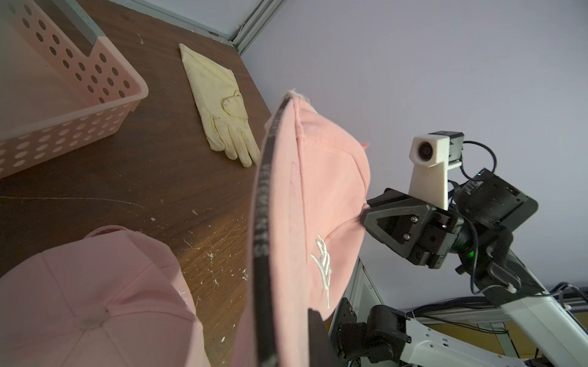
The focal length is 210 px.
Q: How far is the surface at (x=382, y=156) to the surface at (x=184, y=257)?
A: 53.2 centimeters
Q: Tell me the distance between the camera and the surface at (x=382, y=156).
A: 58.1 centimeters
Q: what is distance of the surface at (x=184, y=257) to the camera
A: 28.1 centimeters
